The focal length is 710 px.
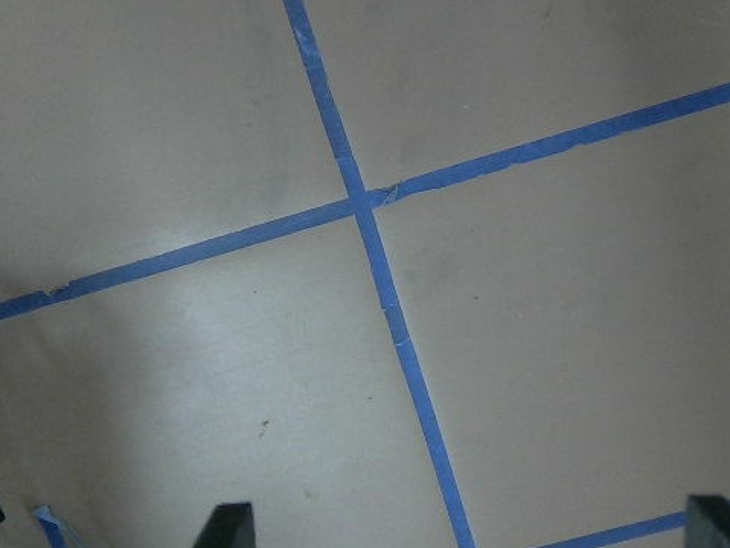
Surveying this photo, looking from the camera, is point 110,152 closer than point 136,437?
Yes

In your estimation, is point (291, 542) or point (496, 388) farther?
point (291, 542)

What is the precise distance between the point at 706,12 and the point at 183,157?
0.289m

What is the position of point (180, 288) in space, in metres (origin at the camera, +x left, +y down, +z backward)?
(0.105, 0.008, -0.415)

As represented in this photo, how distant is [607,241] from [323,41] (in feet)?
0.620

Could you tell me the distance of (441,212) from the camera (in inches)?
15.43

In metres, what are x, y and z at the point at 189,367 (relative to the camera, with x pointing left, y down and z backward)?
(0.103, 0.055, -0.427)

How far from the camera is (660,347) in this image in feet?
1.308

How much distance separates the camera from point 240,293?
1.355 ft

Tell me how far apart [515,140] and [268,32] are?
0.144m

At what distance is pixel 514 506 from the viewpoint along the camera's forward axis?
430 mm

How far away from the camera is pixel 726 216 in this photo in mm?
378

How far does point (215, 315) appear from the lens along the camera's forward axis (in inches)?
16.44

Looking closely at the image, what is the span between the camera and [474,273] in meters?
0.398

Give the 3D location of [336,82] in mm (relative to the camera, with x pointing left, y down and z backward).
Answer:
(15, -103, -380)

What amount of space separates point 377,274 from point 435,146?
7.9 cm

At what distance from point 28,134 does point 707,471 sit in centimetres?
43.7

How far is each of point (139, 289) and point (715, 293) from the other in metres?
0.328

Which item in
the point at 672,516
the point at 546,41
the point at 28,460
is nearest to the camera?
the point at 546,41

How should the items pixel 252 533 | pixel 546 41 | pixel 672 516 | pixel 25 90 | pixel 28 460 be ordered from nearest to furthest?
1. pixel 252 533
2. pixel 546 41
3. pixel 25 90
4. pixel 672 516
5. pixel 28 460

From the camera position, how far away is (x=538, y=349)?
40.5cm

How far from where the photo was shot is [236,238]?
405 millimetres

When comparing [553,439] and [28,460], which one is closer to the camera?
[553,439]
